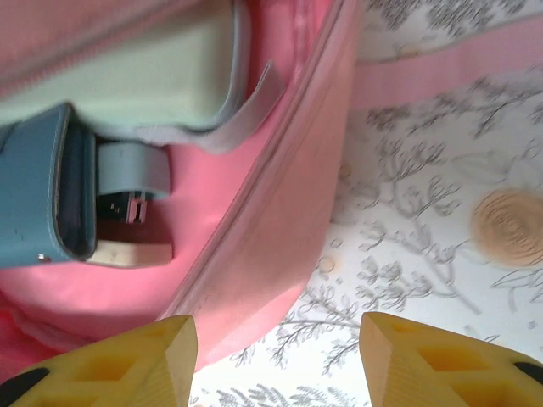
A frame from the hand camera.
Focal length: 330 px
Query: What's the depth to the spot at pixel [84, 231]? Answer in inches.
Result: The spot at pixel [84, 231] sits about 6 inches away.
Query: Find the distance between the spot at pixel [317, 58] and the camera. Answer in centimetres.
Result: Around 12 centimetres.
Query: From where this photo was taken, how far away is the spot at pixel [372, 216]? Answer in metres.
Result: 0.19 metres from the camera.
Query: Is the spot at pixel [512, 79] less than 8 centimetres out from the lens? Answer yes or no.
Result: No
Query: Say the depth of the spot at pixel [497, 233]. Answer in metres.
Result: Maybe 0.17 metres.
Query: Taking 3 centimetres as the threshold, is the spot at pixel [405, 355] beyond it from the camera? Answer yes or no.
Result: Yes
